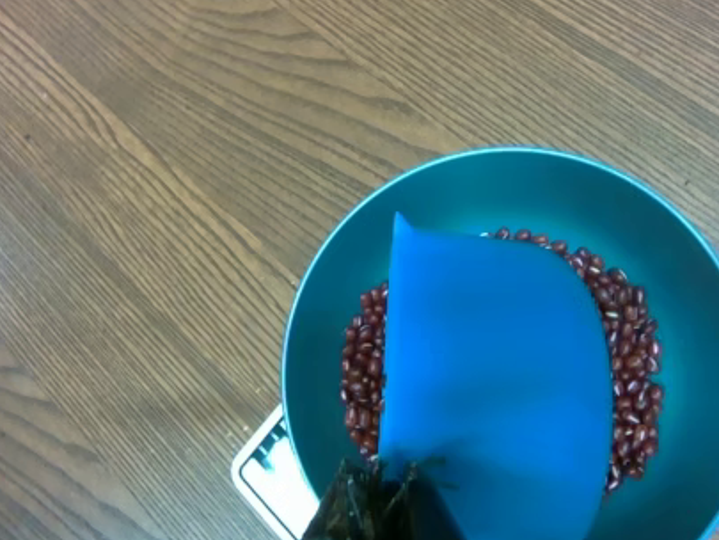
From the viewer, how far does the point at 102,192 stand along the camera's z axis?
15.30 inches

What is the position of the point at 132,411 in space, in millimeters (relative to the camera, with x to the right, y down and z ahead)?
(-137, 86, 356)

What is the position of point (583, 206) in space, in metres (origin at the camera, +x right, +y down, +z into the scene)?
(0.090, -0.025, 0.226)

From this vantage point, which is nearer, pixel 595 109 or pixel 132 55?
pixel 595 109

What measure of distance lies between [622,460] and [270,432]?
176 mm

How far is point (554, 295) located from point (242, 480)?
0.245m

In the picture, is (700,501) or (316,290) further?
(316,290)

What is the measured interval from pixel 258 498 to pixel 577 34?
310 mm

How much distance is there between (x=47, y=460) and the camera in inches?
14.43

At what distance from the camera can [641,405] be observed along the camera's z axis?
0.230m

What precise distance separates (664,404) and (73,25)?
44.1cm

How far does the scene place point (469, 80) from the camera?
33.2cm

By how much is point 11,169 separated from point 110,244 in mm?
102

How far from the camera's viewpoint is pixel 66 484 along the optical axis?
36.0cm

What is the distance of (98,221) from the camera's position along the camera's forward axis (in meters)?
0.386

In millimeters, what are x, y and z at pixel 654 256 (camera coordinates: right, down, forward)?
(114, -5, 215)

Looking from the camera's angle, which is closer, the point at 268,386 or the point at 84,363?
the point at 268,386

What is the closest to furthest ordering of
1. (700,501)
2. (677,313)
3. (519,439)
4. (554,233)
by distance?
(519,439)
(700,501)
(677,313)
(554,233)

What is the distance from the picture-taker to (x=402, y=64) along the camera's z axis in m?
0.345

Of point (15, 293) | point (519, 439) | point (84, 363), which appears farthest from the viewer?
point (15, 293)

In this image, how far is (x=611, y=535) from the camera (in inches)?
8.31

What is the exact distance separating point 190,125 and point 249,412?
186 mm

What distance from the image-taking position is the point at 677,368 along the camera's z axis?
8.76 inches
